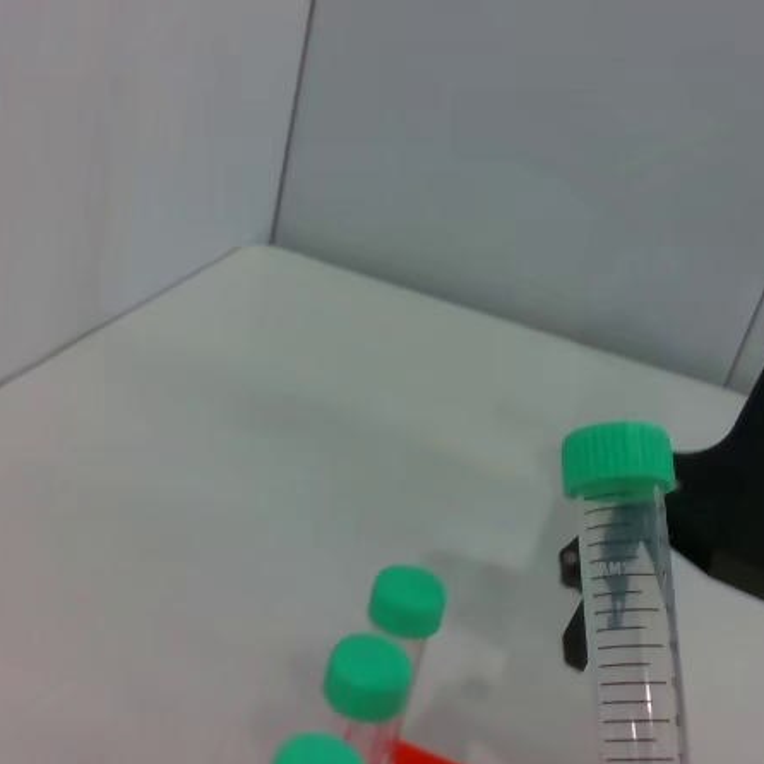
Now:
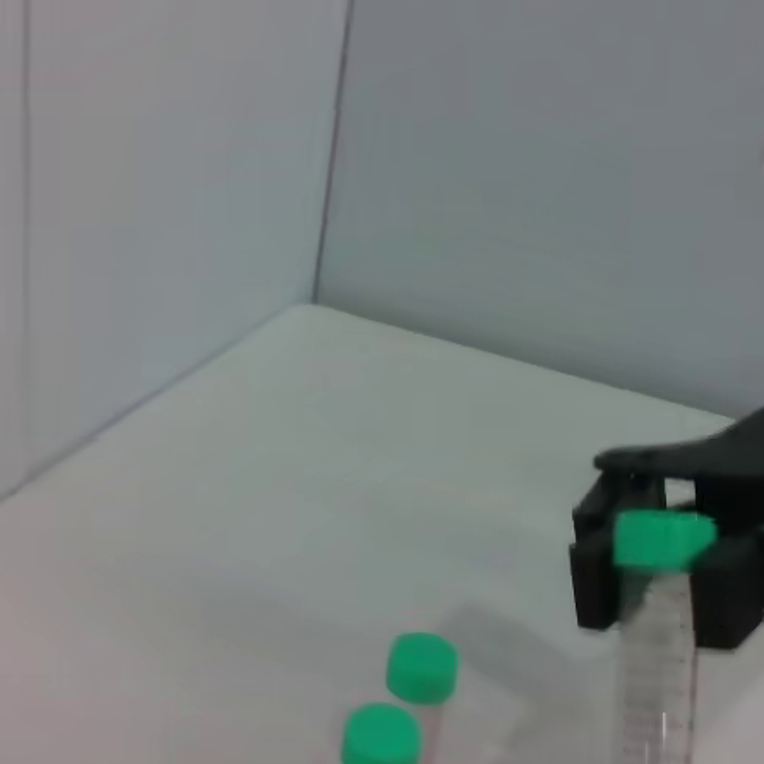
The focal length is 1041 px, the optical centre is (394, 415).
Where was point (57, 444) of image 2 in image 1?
[1, 369]
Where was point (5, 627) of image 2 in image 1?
out of view
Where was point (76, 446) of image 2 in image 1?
[21, 373]
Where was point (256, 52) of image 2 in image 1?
out of view
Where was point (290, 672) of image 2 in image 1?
[249, 613]
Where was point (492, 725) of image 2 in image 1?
[459, 674]
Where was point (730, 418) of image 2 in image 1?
[695, 381]
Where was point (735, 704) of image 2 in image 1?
[705, 661]
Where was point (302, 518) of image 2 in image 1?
[262, 458]
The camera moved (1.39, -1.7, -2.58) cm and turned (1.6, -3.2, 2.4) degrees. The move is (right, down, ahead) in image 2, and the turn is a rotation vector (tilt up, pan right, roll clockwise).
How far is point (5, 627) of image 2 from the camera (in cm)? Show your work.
In image 1: out of view, so can't triangulate
Depth ~ 46.1 cm
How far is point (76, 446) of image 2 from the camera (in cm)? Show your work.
In image 1: (21, 373)
Lens distortion: small
Corrected for the turn = (21, 373) rotated by (-1.6, 3.2, -2.4) degrees = (85, 417)
Disparity in y = 417 - 446 = -29 px
Pixels from centre = 417 - 415 = 2 px
Depth = (focal length * move down - pixels from centre * move ahead) / disparity = (1041 * (-1.7) - 2 * (-2.58)) / (-29) = (-1769.7 - (-5.16)) / (-29) = -1764.54 / (-29) = 60.8 cm
